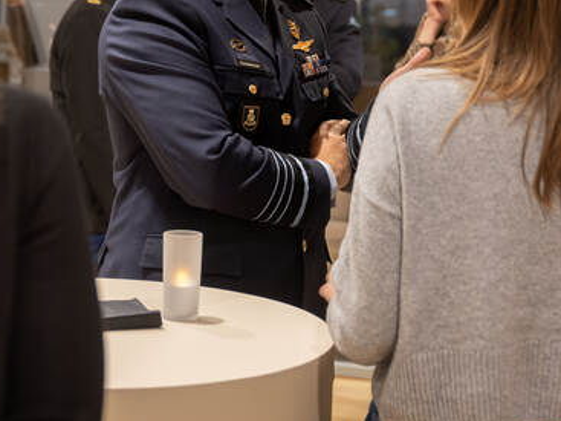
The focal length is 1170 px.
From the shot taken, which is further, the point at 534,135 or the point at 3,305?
the point at 534,135

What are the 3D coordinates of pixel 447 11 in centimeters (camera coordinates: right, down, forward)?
(48, -57, 342)

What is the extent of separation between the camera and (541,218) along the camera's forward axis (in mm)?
1551

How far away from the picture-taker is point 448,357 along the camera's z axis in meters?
1.57

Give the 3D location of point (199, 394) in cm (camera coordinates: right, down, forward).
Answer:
(-11, 25, 164)

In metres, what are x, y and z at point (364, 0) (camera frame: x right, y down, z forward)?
(0.39, -0.98, 5.51)

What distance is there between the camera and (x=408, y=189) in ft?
5.03

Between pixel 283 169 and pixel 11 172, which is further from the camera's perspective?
pixel 283 169

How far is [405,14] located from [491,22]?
3.98 m

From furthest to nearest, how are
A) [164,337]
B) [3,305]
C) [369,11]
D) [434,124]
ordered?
[369,11]
[164,337]
[434,124]
[3,305]

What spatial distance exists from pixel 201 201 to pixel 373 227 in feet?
2.54

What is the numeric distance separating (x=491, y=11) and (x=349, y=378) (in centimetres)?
369

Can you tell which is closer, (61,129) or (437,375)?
(61,129)

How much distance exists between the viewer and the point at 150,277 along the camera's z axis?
7.88 feet

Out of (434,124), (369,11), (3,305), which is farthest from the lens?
(369,11)

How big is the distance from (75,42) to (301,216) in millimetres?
1799

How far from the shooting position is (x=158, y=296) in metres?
2.20

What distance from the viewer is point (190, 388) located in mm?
1635

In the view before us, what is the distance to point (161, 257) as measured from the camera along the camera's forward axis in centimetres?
237

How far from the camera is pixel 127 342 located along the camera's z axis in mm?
1864

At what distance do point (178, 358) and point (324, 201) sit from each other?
0.70 meters

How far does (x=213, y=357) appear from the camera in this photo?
1.80 metres

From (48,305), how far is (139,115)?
1.30m
